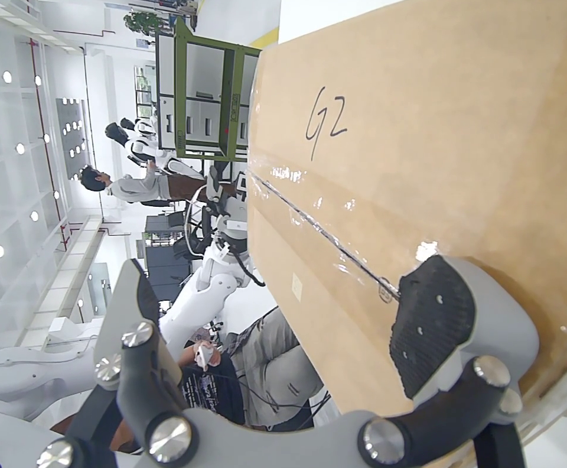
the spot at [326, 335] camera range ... 0.2 m
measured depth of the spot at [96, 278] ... 5.5 m
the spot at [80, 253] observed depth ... 5.5 m
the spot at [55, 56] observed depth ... 5.2 m
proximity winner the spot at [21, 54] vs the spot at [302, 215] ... the spot at [302, 215]
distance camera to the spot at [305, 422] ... 1.0 m
